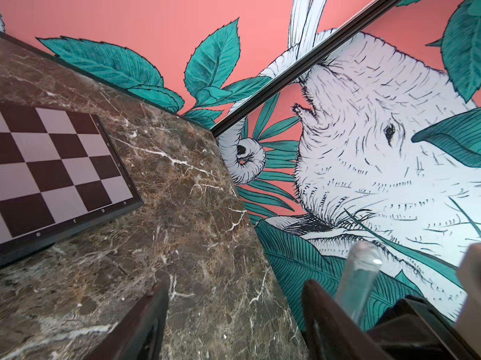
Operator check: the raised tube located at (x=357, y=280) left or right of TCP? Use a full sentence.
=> To reach the raised tube located at (x=357, y=280), the hand has to go right.
